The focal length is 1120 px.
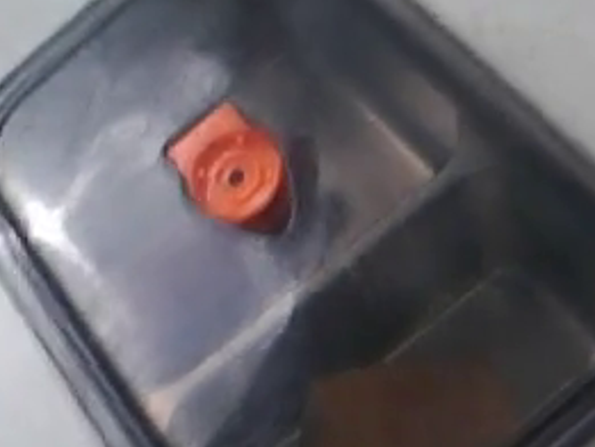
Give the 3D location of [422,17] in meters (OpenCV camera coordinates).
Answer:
(0.039, -0.064, 0.356)

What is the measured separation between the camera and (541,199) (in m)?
0.331

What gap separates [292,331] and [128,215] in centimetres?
7.4

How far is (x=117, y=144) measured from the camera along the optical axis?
395 millimetres

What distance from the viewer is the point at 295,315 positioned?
34.8 cm

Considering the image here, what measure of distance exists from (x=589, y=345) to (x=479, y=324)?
3.3 cm

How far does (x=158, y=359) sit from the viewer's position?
0.353m

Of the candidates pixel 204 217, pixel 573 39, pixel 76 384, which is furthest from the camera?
pixel 573 39

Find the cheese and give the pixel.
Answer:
(420,420)

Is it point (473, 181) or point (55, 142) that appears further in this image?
point (55, 142)

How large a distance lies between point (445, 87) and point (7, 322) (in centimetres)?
19.7

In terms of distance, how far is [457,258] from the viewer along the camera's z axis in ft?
1.139

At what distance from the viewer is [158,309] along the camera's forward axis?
0.361 metres

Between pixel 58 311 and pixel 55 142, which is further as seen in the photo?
pixel 55 142

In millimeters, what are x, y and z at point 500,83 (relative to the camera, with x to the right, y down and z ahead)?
(60, -42, 341)

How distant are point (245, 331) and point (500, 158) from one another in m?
0.094

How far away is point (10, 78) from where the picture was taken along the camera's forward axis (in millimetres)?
394

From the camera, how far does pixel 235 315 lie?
0.354 meters
